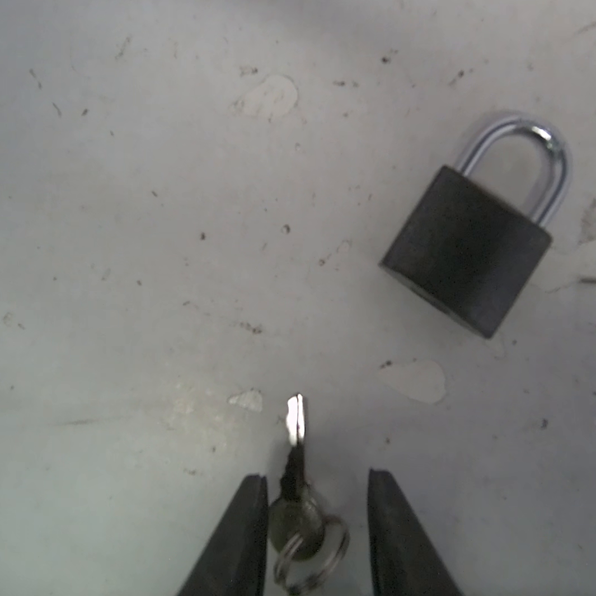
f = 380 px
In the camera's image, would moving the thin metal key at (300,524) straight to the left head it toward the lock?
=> no
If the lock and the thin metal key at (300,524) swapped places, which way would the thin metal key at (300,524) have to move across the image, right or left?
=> right
